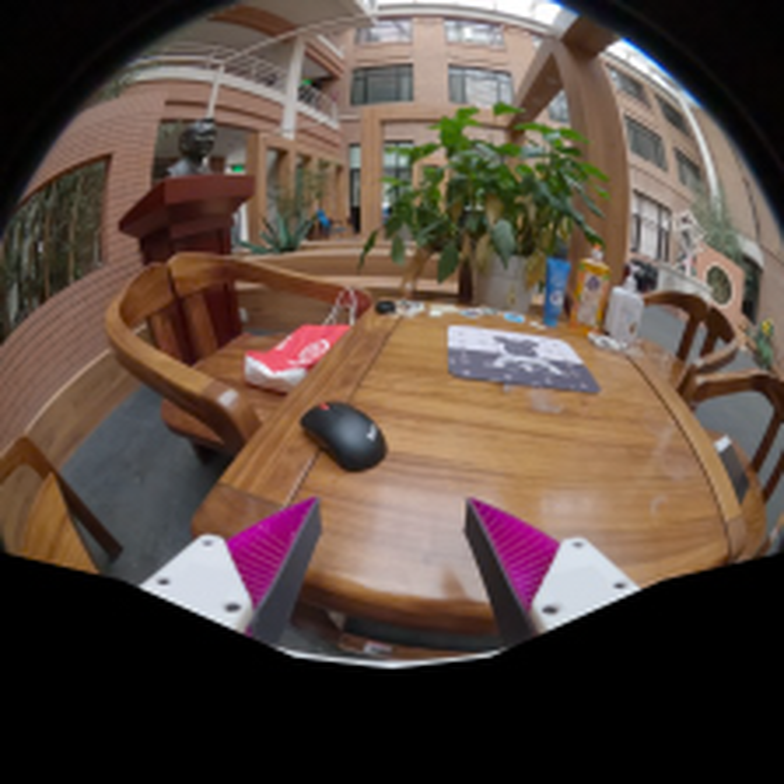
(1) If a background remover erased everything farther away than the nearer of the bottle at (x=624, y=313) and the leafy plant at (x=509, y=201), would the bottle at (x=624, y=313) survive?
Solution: Yes.
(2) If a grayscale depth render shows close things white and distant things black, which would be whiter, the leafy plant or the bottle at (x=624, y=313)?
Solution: The bottle.
